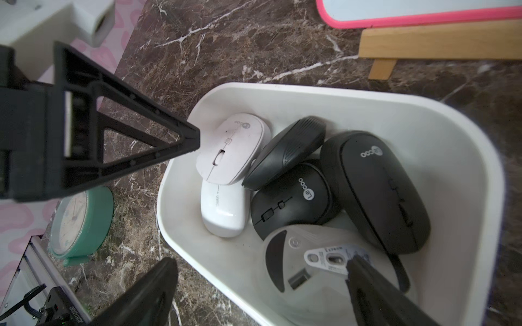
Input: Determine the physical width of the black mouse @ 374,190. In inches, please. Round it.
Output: 2in.
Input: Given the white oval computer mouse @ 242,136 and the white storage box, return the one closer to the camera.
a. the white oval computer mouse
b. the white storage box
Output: b
